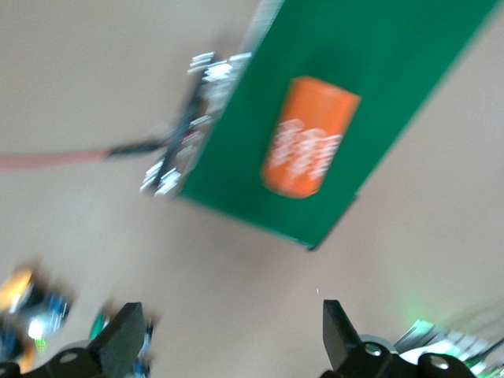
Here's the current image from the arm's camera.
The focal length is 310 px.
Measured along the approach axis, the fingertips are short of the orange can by 6 cm.
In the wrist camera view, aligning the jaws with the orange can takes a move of 6 cm right and 12 cm up.
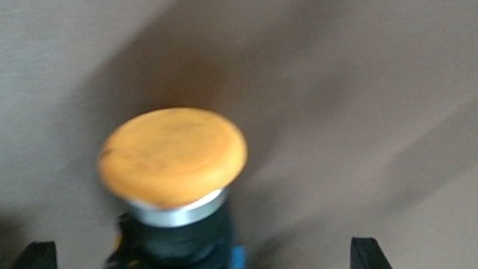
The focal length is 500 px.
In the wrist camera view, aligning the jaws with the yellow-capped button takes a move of 1 cm left and 4 cm up.
